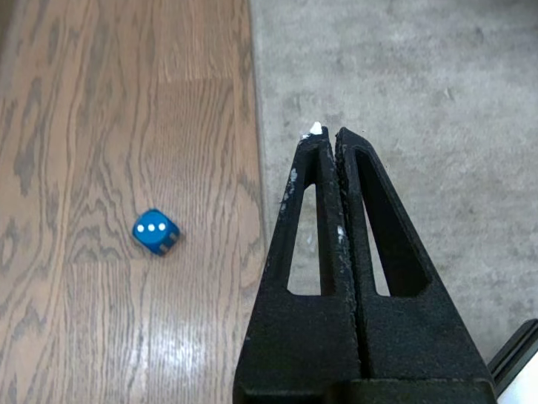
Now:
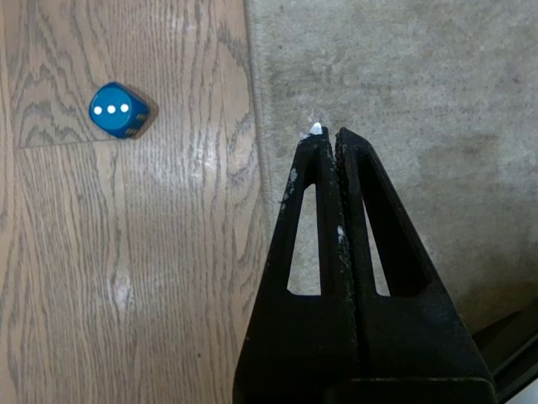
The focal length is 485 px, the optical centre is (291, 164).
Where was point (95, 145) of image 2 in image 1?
[131, 262]
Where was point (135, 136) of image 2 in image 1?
[166, 255]
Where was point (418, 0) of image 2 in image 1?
[389, 154]
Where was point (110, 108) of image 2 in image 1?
[150, 227]
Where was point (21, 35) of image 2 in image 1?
[86, 177]
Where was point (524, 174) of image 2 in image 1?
[488, 287]
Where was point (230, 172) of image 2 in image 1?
[242, 285]
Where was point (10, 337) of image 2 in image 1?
out of view
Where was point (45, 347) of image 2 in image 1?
out of view
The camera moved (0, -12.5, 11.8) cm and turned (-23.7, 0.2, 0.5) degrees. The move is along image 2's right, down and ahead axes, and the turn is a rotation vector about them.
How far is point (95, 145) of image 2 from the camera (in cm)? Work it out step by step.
In image 1: (131, 262)
Lens distortion: small
Corrected for the turn = (131, 262) rotated by (23.7, -0.2, -0.5) degrees = (129, 60)
Disparity in y = 60 - 145 = -85 px
Pixels from centre = 60 - 164 = -104 px
Depth = (focal length · move down - pixels from centre · move ahead) / disparity = (485 · (-12.5) - (-104) · 11.8) / (-85) = (-6062.5 - (-1227.2)) / (-85) = -4835.3 / (-85) = 56.9 cm
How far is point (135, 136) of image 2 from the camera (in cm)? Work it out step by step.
In image 1: (166, 255)
Lens distortion: small
Corrected for the turn = (166, 255) rotated by (23.7, -0.2, -0.5) degrees = (163, 52)
Disparity in y = 52 - 136 = -84 px
Pixels from centre = 52 - 164 = -112 px
Depth = (focal length · move down - pixels from centre · move ahead) / disparity = (485 · (-12.5) - (-112) · 11.8) / (-84) = (-6062.5 - (-1321.6)) / (-84) = -4740.9 / (-84) = 56.4 cm
